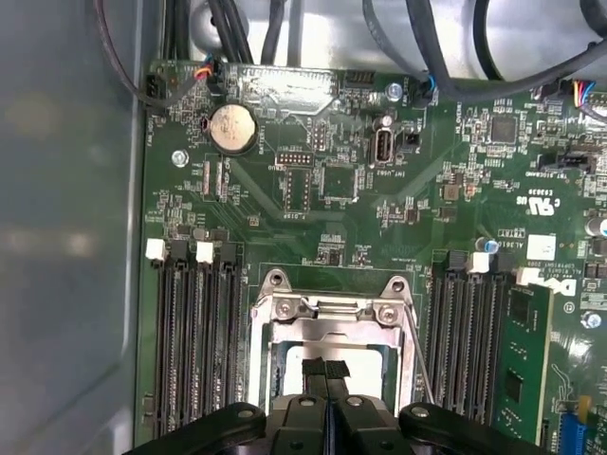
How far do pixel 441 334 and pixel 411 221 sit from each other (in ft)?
0.18

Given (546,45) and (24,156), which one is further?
(546,45)

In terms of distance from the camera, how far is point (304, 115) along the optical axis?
172 millimetres

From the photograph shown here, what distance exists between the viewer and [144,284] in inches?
6.77

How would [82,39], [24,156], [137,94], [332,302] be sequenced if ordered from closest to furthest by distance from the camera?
[24,156], [82,39], [137,94], [332,302]

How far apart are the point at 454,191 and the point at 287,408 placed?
0.387ft

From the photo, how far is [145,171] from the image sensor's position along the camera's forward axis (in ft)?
0.56

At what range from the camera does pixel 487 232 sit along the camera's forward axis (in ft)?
0.58

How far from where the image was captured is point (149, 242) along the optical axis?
0.509 feet

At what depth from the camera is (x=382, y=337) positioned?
17.0 centimetres

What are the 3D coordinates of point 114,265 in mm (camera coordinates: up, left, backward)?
(-14, 79, -155)

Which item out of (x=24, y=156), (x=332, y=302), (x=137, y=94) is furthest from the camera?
(x=332, y=302)

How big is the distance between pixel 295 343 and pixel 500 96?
143 millimetres

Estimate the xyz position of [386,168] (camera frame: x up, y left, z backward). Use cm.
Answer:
(3.0, -3.8, -17.3)

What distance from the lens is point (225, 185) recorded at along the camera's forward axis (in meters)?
0.17

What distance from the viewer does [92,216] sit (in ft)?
0.45

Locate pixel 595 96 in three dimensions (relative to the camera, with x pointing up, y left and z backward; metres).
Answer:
(0.064, -0.137, -0.174)

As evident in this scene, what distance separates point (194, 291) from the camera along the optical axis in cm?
17.1

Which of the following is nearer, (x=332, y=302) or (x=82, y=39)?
(x=82, y=39)

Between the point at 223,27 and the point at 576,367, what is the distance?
0.24 meters

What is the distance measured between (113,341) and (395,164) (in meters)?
0.15

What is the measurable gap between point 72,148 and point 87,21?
0.04m
